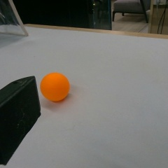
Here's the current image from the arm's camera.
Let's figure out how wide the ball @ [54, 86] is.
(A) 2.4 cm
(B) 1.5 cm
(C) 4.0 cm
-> C
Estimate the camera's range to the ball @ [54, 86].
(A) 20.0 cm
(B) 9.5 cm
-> A
